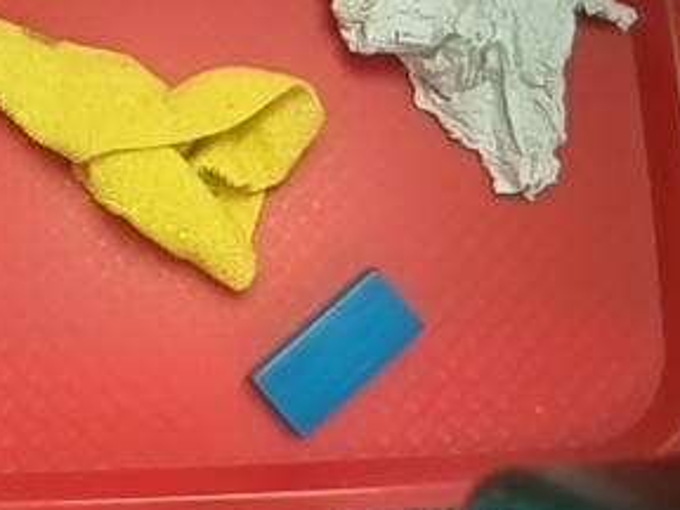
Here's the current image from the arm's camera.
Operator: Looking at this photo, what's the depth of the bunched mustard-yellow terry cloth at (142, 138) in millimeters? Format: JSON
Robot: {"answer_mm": 278}
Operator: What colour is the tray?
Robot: The tray is red.
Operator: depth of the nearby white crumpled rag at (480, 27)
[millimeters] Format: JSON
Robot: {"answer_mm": 307}
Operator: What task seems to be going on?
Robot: Picking up or sorting objects on a tray
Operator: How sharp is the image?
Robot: Slightly soft and low resolution
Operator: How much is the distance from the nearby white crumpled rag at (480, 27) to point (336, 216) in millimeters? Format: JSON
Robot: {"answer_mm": 87}
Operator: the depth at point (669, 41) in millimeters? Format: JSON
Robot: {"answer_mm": 333}
